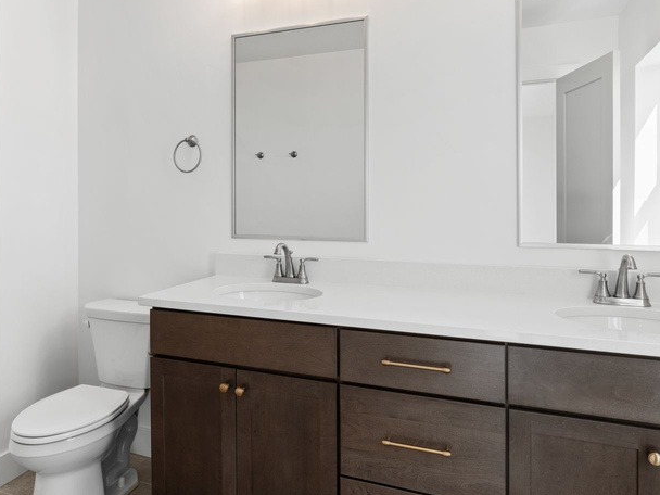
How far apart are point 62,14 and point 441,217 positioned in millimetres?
2094

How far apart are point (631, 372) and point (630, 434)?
0.15 meters

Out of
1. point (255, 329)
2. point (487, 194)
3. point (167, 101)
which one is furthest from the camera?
point (167, 101)

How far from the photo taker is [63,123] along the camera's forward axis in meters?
2.49

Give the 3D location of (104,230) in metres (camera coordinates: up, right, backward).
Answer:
(0.09, -1.16, -2.57)

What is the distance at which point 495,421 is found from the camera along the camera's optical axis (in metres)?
1.50

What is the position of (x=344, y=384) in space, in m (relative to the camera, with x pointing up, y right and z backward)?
(-0.41, 0.03, -1.62)

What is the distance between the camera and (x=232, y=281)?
2237mm

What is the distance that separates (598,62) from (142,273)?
2.09 meters

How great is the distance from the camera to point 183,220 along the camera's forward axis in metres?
2.41

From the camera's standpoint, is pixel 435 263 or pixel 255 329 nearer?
pixel 255 329

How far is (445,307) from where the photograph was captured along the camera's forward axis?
1.74 metres

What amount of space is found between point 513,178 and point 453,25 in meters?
0.62

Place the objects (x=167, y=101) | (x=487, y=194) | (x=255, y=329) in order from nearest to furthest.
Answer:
(x=255, y=329) < (x=487, y=194) < (x=167, y=101)

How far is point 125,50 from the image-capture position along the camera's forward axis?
245cm

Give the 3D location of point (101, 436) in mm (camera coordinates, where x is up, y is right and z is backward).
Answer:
(-716, -871, -1950)

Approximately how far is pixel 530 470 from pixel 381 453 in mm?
385

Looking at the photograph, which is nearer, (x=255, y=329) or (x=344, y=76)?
(x=255, y=329)

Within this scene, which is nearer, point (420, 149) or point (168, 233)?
point (420, 149)

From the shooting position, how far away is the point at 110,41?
97.4 inches

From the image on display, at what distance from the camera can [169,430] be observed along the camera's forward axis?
1.82m

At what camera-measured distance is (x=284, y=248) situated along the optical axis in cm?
219

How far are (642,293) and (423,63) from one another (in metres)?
1.07
